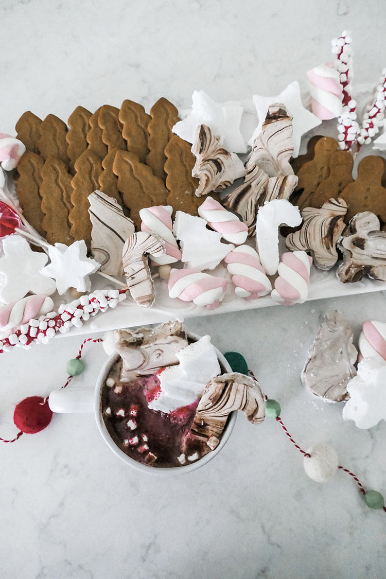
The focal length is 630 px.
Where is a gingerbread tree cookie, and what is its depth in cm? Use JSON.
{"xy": [82, 194], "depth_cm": 45.2}
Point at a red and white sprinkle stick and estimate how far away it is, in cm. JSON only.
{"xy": [347, 100], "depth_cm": 46.9}
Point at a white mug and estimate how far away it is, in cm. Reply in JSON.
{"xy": [93, 405], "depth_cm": 40.1}
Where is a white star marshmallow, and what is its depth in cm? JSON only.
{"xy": [293, 110], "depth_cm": 46.0}
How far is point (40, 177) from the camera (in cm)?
46.3
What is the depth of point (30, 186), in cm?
46.0
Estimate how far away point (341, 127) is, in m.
0.458
